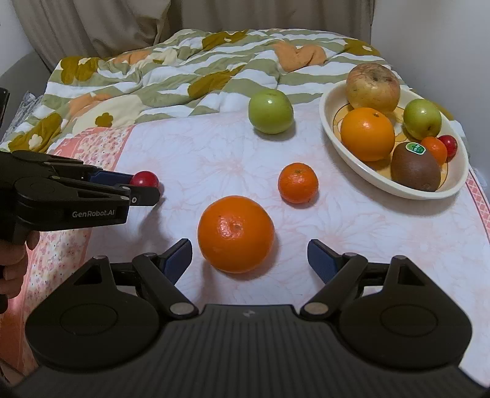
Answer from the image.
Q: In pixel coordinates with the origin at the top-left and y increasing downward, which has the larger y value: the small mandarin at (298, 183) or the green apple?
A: the small mandarin
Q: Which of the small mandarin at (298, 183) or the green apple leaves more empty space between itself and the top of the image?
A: the small mandarin
